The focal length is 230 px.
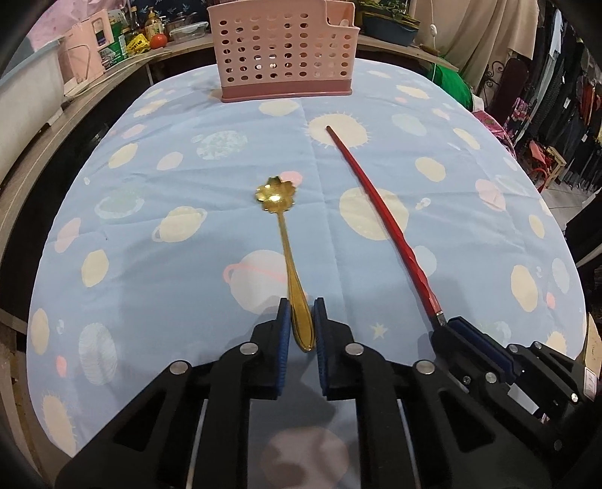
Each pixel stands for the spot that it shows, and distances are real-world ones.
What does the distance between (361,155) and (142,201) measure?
20.4 cm

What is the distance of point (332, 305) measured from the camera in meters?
0.130

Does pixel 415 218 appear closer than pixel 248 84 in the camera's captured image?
Yes

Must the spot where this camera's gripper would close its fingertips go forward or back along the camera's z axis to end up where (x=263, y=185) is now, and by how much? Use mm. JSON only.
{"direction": "forward", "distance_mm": 36}

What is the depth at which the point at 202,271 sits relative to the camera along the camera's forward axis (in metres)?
0.139

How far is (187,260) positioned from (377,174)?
0.165m

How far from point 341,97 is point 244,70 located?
0.133 meters

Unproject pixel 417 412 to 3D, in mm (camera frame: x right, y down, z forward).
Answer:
(36, 53, 51)

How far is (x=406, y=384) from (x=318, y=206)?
130 millimetres

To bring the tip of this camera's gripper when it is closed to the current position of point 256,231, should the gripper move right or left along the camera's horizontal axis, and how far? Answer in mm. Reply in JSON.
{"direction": "left", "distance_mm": 30}

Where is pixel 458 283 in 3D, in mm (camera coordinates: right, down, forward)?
(112, 29, 137)

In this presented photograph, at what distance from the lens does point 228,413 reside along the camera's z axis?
4.8 centimetres

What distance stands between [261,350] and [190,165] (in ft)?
0.595

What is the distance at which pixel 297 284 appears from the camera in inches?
5.36

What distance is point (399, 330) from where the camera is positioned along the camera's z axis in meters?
0.122

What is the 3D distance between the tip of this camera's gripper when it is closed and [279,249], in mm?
38

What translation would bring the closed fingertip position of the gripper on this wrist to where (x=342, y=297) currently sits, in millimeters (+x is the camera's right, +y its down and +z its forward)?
(24, -3, 2)

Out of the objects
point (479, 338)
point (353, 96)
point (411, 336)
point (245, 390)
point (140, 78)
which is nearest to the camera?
point (245, 390)

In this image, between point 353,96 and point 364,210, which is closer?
point 364,210

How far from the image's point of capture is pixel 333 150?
201 millimetres

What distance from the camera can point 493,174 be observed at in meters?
0.205

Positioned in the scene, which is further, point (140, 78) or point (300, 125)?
point (140, 78)

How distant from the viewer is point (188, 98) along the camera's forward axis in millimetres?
278

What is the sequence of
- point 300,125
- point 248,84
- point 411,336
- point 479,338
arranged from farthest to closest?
1. point 248,84
2. point 300,125
3. point 411,336
4. point 479,338

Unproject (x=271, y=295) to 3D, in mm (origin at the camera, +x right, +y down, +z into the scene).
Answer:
(-18, 30, 132)

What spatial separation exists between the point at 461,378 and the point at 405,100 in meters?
0.358

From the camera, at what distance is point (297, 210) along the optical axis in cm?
16.4
